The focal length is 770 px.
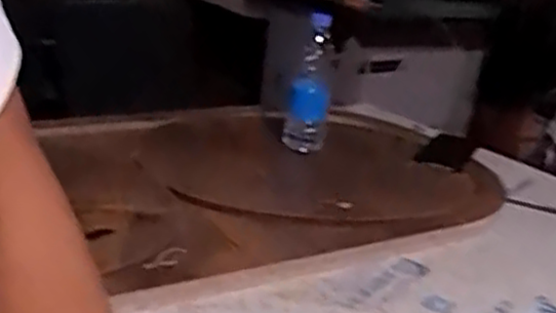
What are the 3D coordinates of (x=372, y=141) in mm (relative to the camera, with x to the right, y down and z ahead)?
(163, -26, 1327)

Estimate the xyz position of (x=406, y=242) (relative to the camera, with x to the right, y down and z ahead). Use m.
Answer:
(0.160, 0.107, 0.954)

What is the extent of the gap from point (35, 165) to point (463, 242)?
0.733 m

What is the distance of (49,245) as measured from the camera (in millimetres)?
358

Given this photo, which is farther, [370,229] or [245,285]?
[370,229]

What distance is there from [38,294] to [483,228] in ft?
2.630

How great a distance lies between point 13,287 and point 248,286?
0.501 metres

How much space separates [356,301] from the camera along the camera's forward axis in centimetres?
85.9

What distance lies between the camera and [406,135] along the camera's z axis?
4.323 ft

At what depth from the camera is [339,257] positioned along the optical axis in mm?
897

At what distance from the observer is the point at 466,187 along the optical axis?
1.193 metres

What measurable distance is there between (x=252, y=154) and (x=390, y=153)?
0.231m

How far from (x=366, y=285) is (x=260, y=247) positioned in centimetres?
13.7

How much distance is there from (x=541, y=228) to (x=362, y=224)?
289mm

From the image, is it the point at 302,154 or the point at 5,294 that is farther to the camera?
the point at 302,154

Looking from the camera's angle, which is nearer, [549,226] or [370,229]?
[370,229]

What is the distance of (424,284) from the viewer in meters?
0.900

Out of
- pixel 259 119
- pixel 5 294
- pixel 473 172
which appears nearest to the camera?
pixel 5 294

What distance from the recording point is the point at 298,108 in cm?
118.6

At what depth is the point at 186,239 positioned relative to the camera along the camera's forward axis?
3.127 feet

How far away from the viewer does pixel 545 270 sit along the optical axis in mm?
962

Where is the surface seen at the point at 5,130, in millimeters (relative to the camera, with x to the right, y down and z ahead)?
(-122, -11, 347)

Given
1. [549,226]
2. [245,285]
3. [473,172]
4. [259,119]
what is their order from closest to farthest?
[245,285] → [549,226] → [473,172] → [259,119]
